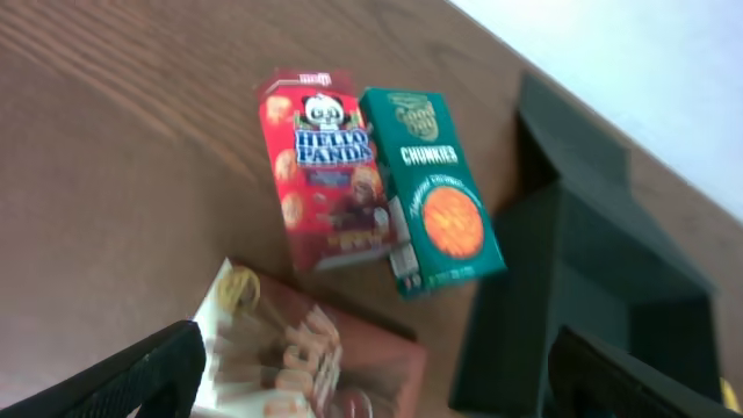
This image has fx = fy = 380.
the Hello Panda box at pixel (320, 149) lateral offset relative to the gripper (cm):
3.6 left
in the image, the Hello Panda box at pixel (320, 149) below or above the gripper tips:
above
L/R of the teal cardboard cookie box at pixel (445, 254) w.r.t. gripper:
right
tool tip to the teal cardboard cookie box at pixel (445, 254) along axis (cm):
16.0
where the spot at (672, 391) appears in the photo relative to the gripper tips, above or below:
below
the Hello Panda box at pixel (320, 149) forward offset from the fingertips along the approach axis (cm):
17.9
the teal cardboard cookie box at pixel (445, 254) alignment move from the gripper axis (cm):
5.2 right, 7.7 down
